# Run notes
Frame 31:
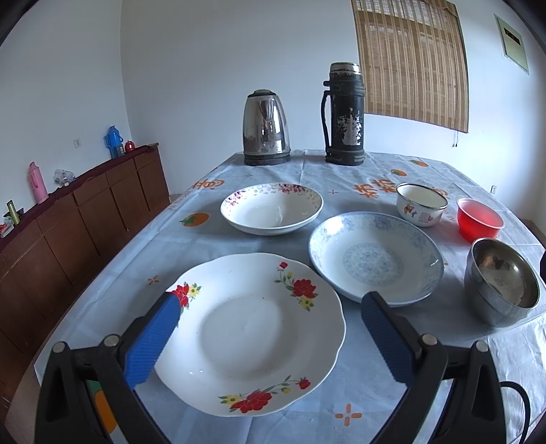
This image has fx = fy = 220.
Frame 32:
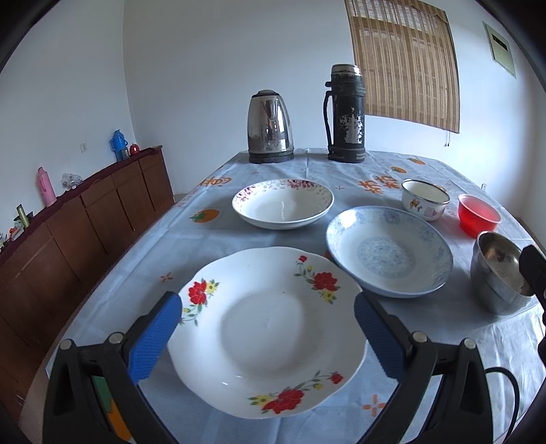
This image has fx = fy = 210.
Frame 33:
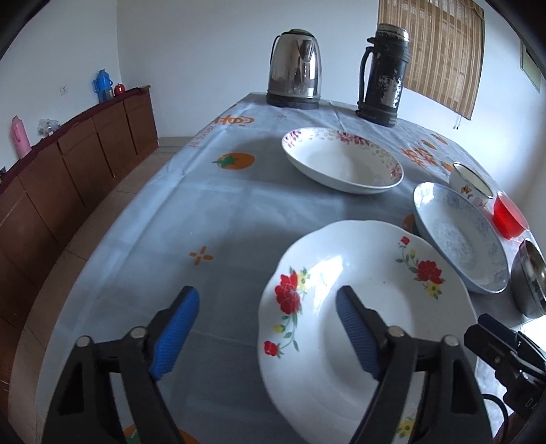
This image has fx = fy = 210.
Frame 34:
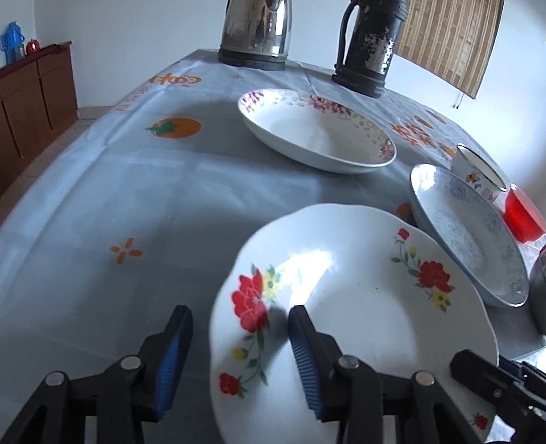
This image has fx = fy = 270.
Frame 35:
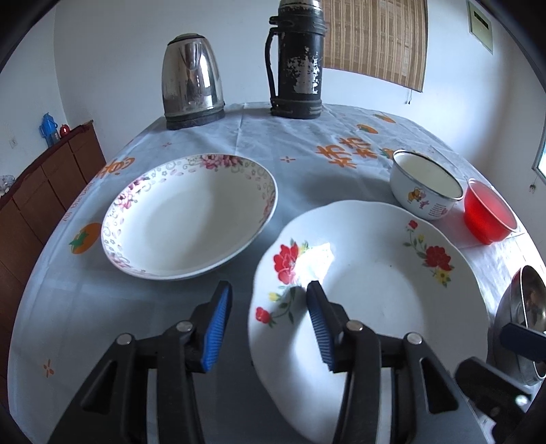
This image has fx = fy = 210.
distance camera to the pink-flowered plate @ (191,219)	20.3 centimetres
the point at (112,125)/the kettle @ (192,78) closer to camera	the kettle @ (192,78)
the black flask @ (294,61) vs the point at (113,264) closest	the point at (113,264)
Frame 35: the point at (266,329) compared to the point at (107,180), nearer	the point at (266,329)
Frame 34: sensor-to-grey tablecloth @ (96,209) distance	15.5 centimetres
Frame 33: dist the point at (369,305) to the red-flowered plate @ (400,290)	3.6 centimetres
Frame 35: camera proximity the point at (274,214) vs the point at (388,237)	the point at (388,237)
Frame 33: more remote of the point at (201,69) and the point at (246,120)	the point at (201,69)
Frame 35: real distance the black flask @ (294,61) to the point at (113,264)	49.0 centimetres
